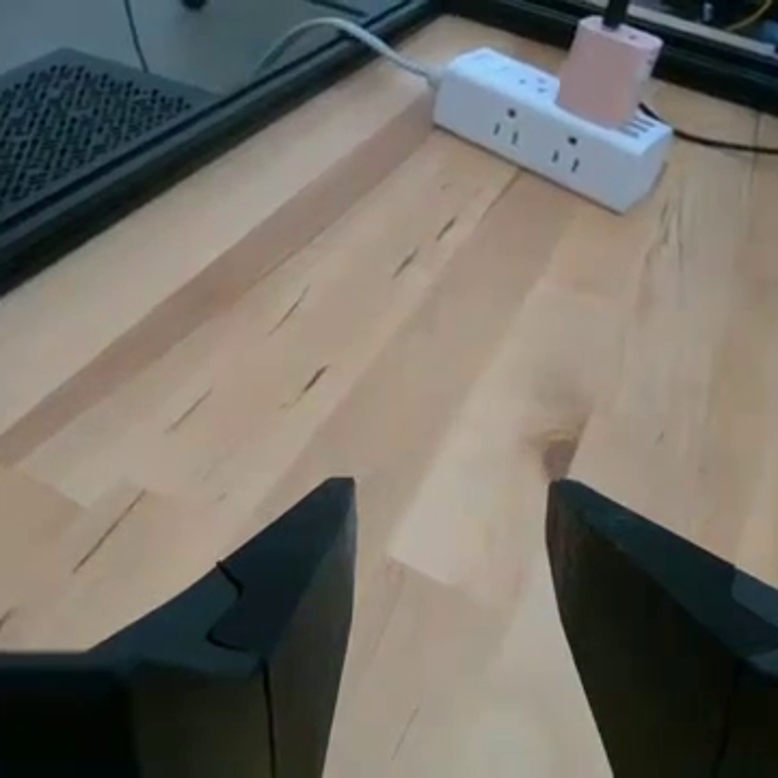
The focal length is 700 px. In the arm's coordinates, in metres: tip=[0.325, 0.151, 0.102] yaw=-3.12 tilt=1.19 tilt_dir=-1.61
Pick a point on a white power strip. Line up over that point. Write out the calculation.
White power strip: at (550, 117)
Spot straight below the gripper: (372, 773)
Gap right in the image ≈ 0.082 m
Gap up in the image ≈ 0.322 m
Image right, in the arm's axes = (cos(yaw), sin(yaw)) = (cos(-3.12), sin(-3.12)) = (-1.000, -0.022)
Image up, in the arm's axes = (-sin(yaw), cos(yaw)) = (0.022, -1.000)
Move = gap right * image right + gap up * image up = 0.082 * (-1.000, -0.022) + 0.322 * (0.022, -1.000) = (-0.075, -0.324) m
Target = tip + move = (0.325, 0.151) + (-0.075, -0.324) = (0.250, -0.173) m
Distance to move = sqrt((-0.075)^2 + (-0.324)^2) = 0.333 m
Lined up to begin with (within 0.02 m)? 0.333 >= 0.02, so no
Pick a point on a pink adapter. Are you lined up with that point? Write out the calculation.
Pink adapter: at (614, 76)
Spot straight below the gripper: (372, 773)
Gap right in the image ≈ 0.106 m
Gap up in the image ≈ 0.309 m
Image right, in the arm's axes = (cos(yaw), sin(yaw)) = (cos(-3.12), sin(-3.12)) = (-1.000, -0.022)
Image up, in the arm's axes = (-sin(yaw), cos(yaw)) = (0.022, -1.000)
Move = gap right * image right + gap up * image up = 0.106 * (-1.000, -0.022) + 0.309 * (0.022, -1.000) = (-0.099, -0.311) m
Target = tip + move = (0.325, 0.151) + (-0.099, -0.311) = (0.226, -0.160) m
Distance to move = sqrt((-0.099)^2 + (-0.311)^2) = 0.326 m
Lined up (within 0.02 m)? 0.326 >= 0.02, so no
